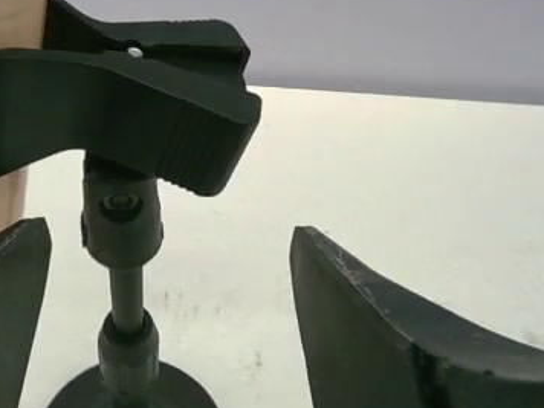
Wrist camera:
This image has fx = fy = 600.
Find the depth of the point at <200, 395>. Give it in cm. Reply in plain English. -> Relative to the camera, the point at <200, 395> sits at a depth of 36.0 centimeters.
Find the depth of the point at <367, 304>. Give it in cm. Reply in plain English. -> Relative to the camera, the point at <367, 304> sits at a depth of 9.7 centimeters.
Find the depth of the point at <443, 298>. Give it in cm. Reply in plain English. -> Relative to the camera, the point at <443, 298> sits at a depth of 45.1 centimeters.
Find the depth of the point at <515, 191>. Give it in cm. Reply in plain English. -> Relative to the camera, the point at <515, 191> sits at a depth of 54.0 centimeters.
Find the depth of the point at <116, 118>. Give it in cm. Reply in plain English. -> Relative to the camera, the point at <116, 118> sits at a depth of 13.4 centimeters.
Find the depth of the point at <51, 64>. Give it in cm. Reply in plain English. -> Relative to the camera, the point at <51, 64> sits at a depth of 12.0 centimeters.
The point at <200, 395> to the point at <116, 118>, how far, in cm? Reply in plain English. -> The distance separating the point at <200, 395> and the point at <116, 118> is roughly 26.2 centimeters.
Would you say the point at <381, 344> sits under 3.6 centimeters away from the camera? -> no
